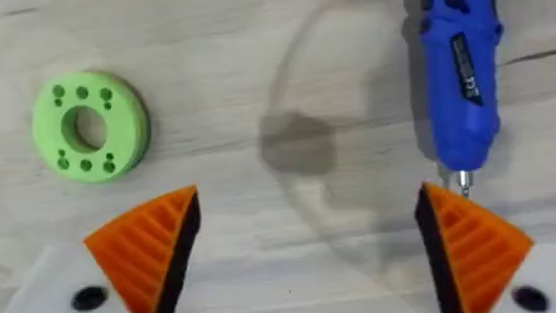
- What's the camera depth reading for the bright green disc at pixel (88, 126)? [inches] Just the number.
= 15.5
- Could you work out the distance between the blue screwdriver at pixel (457, 57) and the bright green disc at pixel (88, 126)? [inches] Just the number.
= 11.5
- I want to know how far the blue screwdriver at pixel (457, 57) is from the camera. [inches] Just the number.
= 12.1
- Tell me: the spot at pixel (464, 109) or the spot at pixel (156, 87), which is nearer the camera?
= spot at pixel (464, 109)
- farther from camera: the spot at pixel (30, 104) or the spot at pixel (538, 68)?
= spot at pixel (30, 104)
- How far does the spot at pixel (86, 191) lie from the point of view of this shot? [inches] Just the number.
= 16.0
- I need to know if the spot at pixel (318, 128) is closer than 10 in to the camera.
= No.
